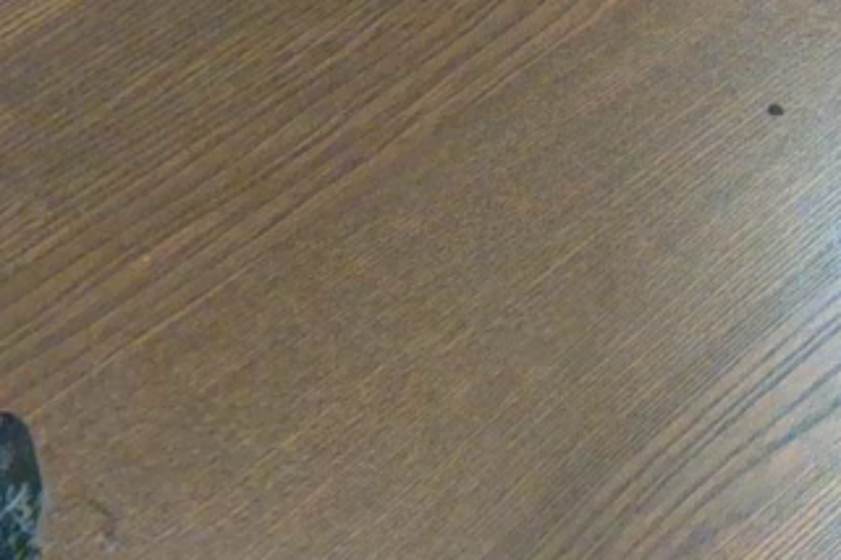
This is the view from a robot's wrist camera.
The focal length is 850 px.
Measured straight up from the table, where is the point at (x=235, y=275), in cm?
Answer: 0
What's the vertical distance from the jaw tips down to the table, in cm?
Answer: 19
